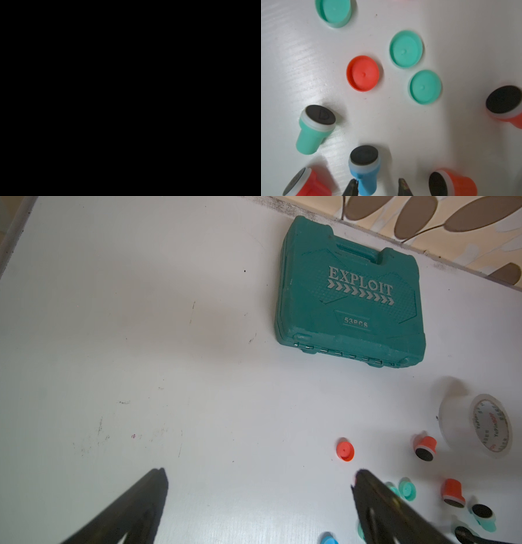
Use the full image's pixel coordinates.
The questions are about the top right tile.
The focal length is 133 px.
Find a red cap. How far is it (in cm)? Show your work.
Pixel: (362, 73)
Edge pixels: (346, 73), (379, 73)
Size in the image = 379 - 346 = 33 px
Actual size ≈ 2.7 cm
Distance = focal length · actual size / size in the image = 133 · 2.7 / 33 = 10.9 cm
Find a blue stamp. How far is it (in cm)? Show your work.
Pixel: (363, 170)
Edge pixels: (352, 175), (380, 165)
Size in the image = √((380 - 352)² + (175 - 165)²) = 30 px
Actual size ≈ 2.3 cm
Distance = focal length · actual size / size in the image = 133 · 2.3 / 30 = 10.2 cm
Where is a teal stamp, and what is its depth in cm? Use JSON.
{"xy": [316, 129], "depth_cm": 9.6}
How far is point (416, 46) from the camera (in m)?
0.109
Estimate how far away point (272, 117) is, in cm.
11.8
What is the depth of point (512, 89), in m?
0.101
